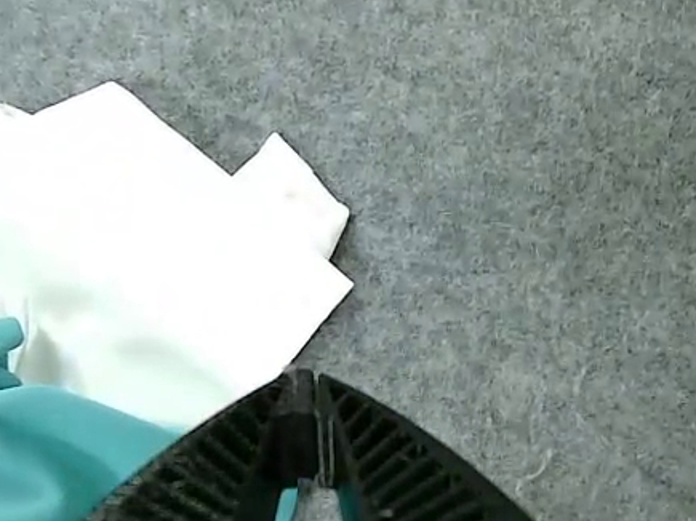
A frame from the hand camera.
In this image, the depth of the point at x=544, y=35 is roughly 25 cm.
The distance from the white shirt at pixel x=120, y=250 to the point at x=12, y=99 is 7 cm.
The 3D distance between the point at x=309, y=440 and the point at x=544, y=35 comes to 18 cm.
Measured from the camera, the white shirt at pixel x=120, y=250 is 23 cm away.
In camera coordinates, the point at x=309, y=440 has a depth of 12 cm.
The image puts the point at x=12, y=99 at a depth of 25 cm.
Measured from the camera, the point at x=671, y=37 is 25 cm away.
